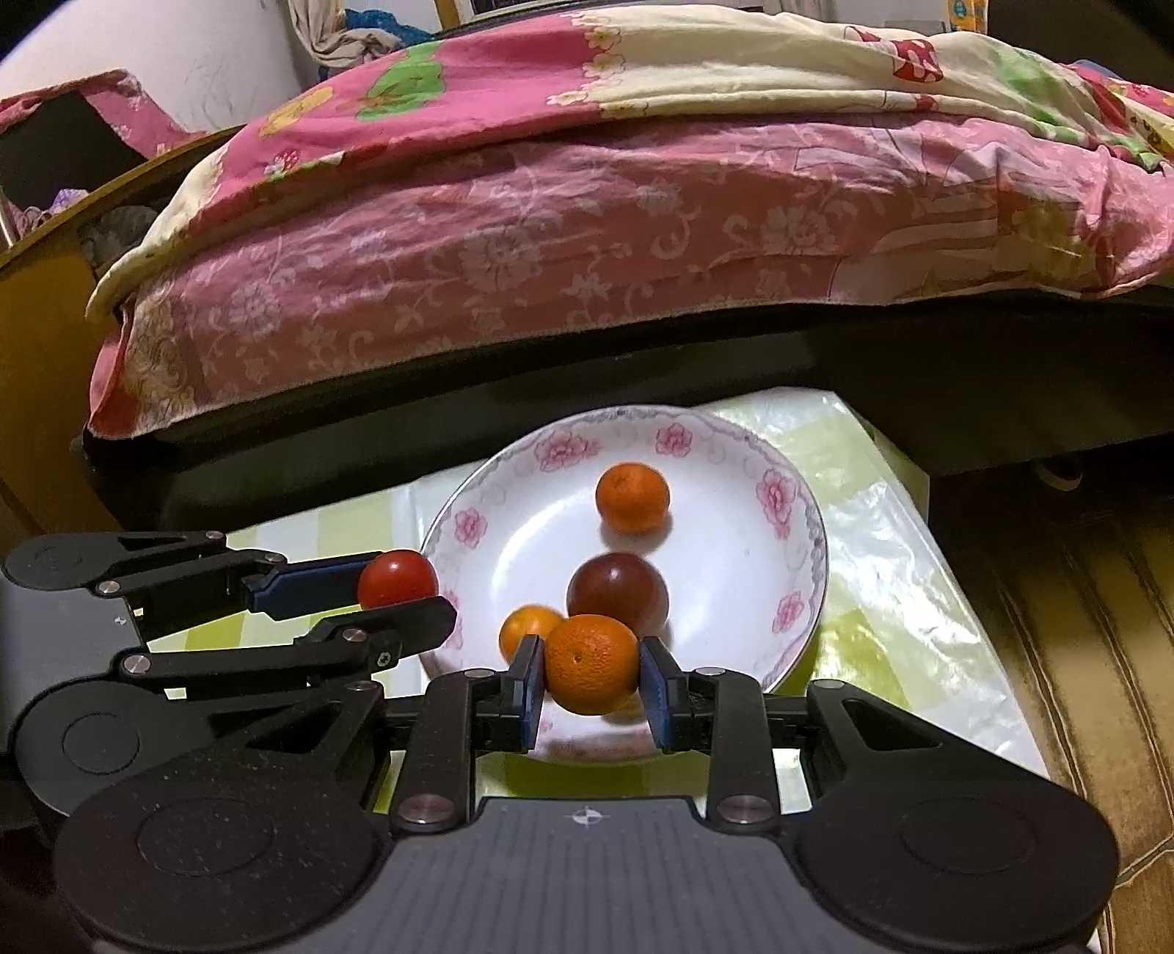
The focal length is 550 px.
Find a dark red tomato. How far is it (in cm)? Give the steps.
Pixel: (615, 591)
Endpoints: (573, 576), (669, 605)
Span in pixels = √((669 - 573)² + (605 - 576)²) = 100 px
Actual span ≈ 4.0 cm
Depth = focal length · actual span / span in pixels = 550 · 4.0 / 100 = 22.0 cm
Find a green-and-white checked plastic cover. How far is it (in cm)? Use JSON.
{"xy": [894, 588], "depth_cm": 21.5}
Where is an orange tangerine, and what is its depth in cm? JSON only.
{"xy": [590, 665], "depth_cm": 13.2}
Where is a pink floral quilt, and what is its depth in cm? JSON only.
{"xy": [588, 221], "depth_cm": 25.5}
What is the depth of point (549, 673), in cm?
13.5
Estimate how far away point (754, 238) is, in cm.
25.6
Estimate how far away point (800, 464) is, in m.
0.272
